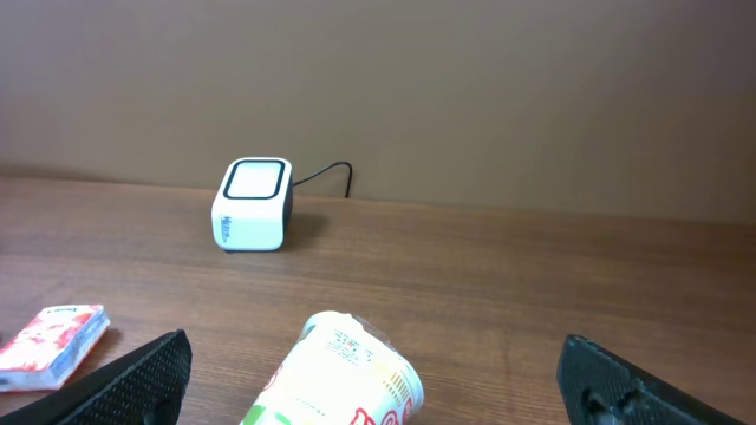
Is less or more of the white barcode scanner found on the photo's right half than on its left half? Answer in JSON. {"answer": "less"}
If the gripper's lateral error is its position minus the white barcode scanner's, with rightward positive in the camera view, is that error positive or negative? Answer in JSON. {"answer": "positive"}
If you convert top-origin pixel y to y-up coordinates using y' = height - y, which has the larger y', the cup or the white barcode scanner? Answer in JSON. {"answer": "the white barcode scanner"}
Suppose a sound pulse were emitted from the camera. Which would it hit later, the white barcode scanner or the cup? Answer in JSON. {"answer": "the white barcode scanner"}
